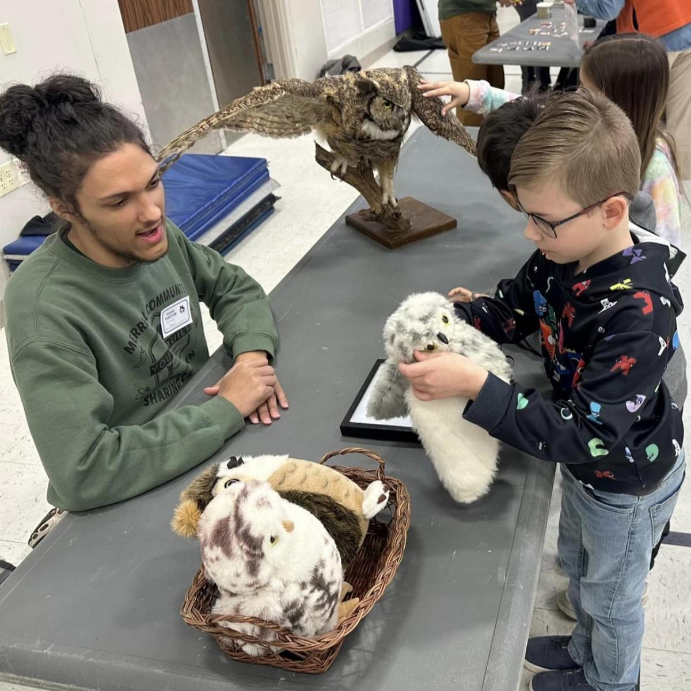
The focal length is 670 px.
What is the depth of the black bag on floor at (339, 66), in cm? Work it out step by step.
Endpoints: (317, 74), (361, 65)
Physical size ≈ 36.1 cm
Apparent size = √((361 - 317)² + (74 - 65)²) = 45 px
Depth = focal length × physical size / apparent size = 670 × 36.1 / 45 = 537.5 cm
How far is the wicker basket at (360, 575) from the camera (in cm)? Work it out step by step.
Endpoints: (223, 652), (405, 485)
Physical size ≈ 30.7 cm
Apparent size = √((405 - 223)² + (652 - 485)²) = 247 px
Depth = focal length × physical size / apparent size = 670 × 30.7 / 247 = 83.3 cm
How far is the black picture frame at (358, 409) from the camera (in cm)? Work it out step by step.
Endpoints: (379, 359), (380, 440)
Physical size ≈ 14.1 cm
Apparent size = √((380 - 379)² + (440 - 359)²) = 81 px
Depth = focal length × physical size / apparent size = 670 × 14.1 / 81 = 116.6 cm
